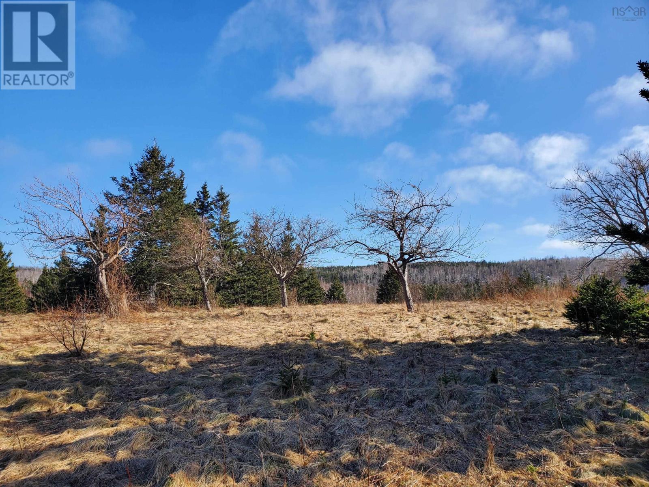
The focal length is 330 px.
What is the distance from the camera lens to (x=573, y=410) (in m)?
3.64

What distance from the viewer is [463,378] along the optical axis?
16.1 feet

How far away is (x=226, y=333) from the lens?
9.12m

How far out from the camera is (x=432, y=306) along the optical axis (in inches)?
574

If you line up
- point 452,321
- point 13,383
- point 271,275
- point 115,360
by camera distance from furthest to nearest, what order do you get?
1. point 271,275
2. point 452,321
3. point 115,360
4. point 13,383

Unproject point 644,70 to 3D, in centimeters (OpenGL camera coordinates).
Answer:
(329, 178, -338)

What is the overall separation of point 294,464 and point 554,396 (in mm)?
3312

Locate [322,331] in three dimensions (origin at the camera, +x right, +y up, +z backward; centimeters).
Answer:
(-6, -239, -891)

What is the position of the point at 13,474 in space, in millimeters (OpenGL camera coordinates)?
(-2676, -1988, -2828)

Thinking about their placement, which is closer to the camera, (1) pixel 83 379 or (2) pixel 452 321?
(1) pixel 83 379

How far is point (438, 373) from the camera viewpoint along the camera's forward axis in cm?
523

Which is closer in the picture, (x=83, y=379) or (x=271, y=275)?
(x=83, y=379)

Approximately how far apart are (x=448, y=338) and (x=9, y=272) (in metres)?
30.1

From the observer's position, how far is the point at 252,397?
4531 millimetres

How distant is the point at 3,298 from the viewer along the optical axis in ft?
74.8

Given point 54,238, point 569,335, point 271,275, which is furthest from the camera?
point 271,275

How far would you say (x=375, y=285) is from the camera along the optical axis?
68062 millimetres

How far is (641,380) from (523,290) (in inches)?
571

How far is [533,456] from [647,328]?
193 inches

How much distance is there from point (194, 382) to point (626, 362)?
6764 mm

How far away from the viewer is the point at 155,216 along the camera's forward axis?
67.9 ft

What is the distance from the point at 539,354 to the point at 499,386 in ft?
7.01

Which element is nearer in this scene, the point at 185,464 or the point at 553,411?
the point at 185,464
